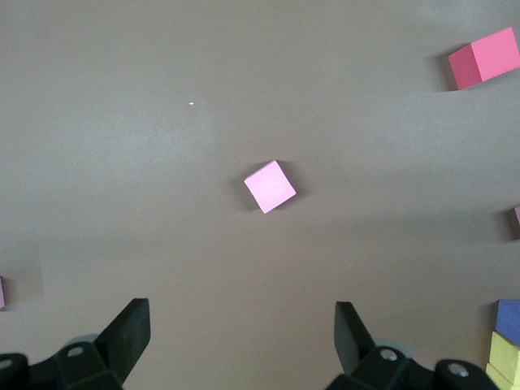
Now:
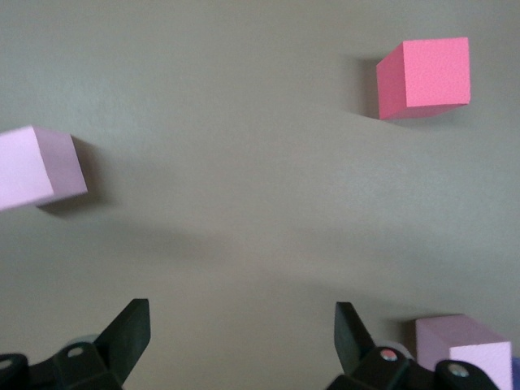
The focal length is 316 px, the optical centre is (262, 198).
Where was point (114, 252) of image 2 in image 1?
[318, 220]
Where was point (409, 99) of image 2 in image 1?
[483, 75]
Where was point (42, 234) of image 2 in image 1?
[273, 222]
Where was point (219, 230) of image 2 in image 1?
[376, 188]
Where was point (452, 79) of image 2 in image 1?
[508, 54]
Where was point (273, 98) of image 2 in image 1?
[388, 99]
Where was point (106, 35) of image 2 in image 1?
[279, 93]
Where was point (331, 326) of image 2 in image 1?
[460, 227]
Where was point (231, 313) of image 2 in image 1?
[396, 236]
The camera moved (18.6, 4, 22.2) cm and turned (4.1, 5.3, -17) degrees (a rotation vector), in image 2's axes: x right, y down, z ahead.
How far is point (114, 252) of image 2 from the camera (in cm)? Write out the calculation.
Same point in image 1: (318, 220)
Lens distortion: small
With the camera's turn undone = (318, 220) rotated by (-4.1, -5.3, 17) degrees = (277, 253)
Parallax in x = 277 − 114 = 163 px
Pixels from centre = 277 − 262 = 15 px
Depth = (focal length × move right − pixels from centre × move ahead) ÷ parallax = (316 × 18.6 − 15 × 22.2) ÷ 163 = (5877.6 − 333) ÷ 163 = 5544.6 ÷ 163 = 34.0 cm
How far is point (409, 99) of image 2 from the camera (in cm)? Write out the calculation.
Same point in image 1: (483, 75)
Lens distortion: small
With the camera's turn undone = (483, 75) rotated by (-4.1, -5.3, 17) degrees = (460, 166)
Parallax in y = 166 − 99 = 67 px
Pixels from centre = 166 − 198 = -32 px
Depth = (focal length × move down − pixels from centre × move ahead) ÷ parallax = (316 × 4 − (-32) × 22.2) ÷ 67 = (1264 − (-710.4)) ÷ 67 = 1974.4 ÷ 67 = 29.5 cm
